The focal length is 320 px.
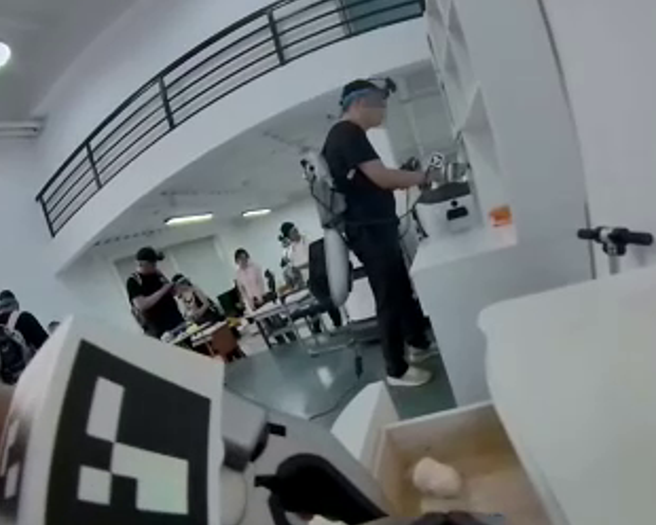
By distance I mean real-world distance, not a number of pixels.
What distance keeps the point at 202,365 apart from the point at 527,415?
217 millimetres

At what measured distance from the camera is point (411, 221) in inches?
115.68

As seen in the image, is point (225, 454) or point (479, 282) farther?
point (479, 282)

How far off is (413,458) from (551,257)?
84.5 cm

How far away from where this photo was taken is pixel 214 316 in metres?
4.170

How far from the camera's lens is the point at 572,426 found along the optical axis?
15.2 cm

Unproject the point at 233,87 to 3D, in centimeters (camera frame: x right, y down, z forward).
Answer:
(-107.4, -185.8, 358.0)

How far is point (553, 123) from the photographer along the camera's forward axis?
798 millimetres

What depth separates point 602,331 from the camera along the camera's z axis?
241 millimetres

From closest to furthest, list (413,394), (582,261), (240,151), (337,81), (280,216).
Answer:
(582,261)
(413,394)
(337,81)
(240,151)
(280,216)

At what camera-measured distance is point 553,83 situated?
0.779 m

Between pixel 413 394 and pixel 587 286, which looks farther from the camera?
pixel 413 394

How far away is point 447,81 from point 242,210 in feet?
13.834

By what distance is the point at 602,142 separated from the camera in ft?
2.085

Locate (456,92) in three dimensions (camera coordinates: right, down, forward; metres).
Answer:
(0.512, -0.799, 1.363)

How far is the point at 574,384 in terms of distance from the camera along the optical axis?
0.624ft

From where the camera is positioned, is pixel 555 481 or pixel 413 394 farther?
pixel 413 394

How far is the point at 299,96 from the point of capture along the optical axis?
3350 mm

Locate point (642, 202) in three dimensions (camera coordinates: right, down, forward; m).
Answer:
(0.657, -0.187, 0.497)

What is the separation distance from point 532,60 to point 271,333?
12.462 ft

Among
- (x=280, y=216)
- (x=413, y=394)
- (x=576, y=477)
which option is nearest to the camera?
(x=576, y=477)

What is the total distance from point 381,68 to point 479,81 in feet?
8.285

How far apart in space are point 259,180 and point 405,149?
7.076 feet
